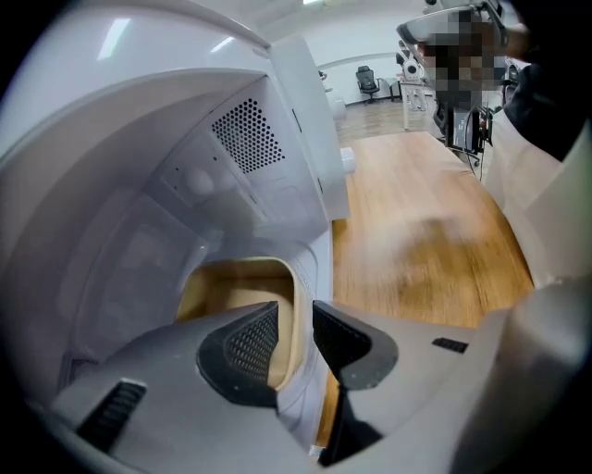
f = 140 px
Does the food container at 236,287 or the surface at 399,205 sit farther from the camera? The surface at 399,205
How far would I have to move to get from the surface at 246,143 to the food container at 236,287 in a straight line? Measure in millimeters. 152 millimeters
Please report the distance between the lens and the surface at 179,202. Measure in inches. 7.2 inches
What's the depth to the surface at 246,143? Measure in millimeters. 109 millimeters
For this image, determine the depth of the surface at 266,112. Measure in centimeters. 8.4 centimeters
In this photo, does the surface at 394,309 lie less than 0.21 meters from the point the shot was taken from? Yes
